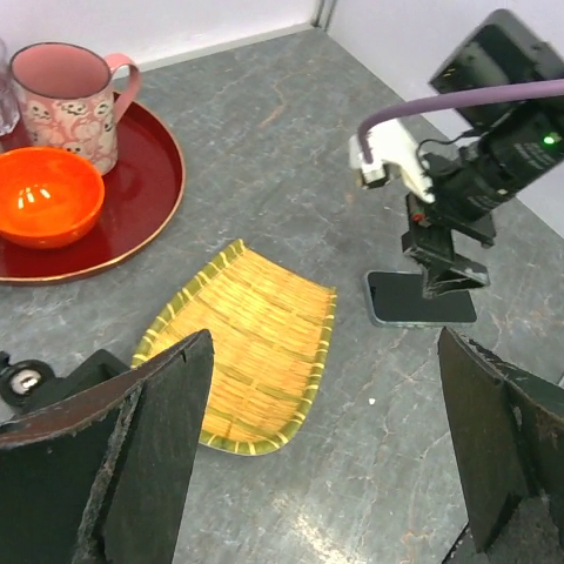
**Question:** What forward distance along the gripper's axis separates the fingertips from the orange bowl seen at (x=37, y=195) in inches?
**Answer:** 11.1 inches

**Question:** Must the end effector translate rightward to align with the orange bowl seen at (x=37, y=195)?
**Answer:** nope

